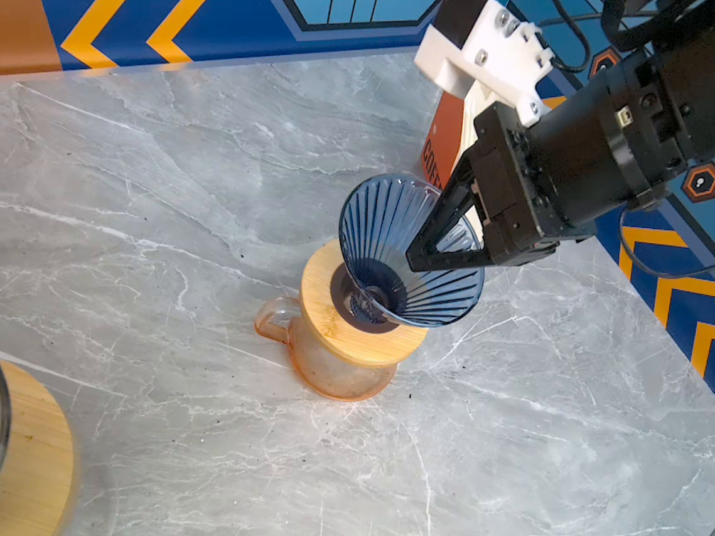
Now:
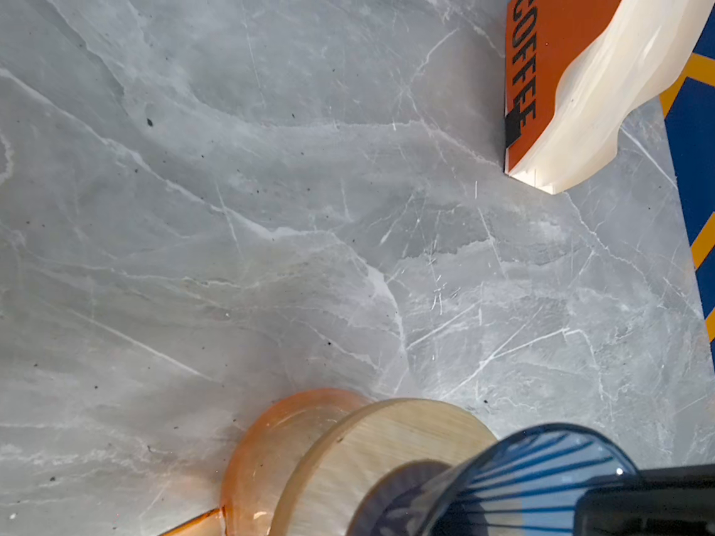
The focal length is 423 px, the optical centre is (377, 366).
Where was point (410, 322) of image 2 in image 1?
hidden
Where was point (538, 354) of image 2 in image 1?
[497, 335]
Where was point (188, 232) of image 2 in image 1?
[266, 300]
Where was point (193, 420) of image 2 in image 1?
[282, 389]
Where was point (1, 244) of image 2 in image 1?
[186, 318]
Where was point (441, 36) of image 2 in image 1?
hidden
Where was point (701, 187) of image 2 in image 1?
[607, 214]
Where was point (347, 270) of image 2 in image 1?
hidden
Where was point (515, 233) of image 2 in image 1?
hidden
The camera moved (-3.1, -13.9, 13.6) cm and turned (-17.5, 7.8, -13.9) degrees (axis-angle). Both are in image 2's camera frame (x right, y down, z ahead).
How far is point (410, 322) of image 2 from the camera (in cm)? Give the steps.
In image 1: hidden, so can't triangulate
Depth by eye ≈ 26.5 cm
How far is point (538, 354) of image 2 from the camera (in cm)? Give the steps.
In image 1: (497, 335)
Lens distortion: small
With the camera's turn undone = (497, 335) rotated by (17.5, -7.8, 13.9) degrees = (462, 227)
Disparity in y = 227 - 354 = -127 px
Pixels from centre = 227 - 366 = -139 px
Depth = (focal length · move down - pixels from centre · move ahead) / disparity = (423 · (-13.9) - (-139) · 13.6) / (-127) = (-5879.7 - (-1890.4)) / (-127) = -3989.3 / (-127) = 31.4 cm
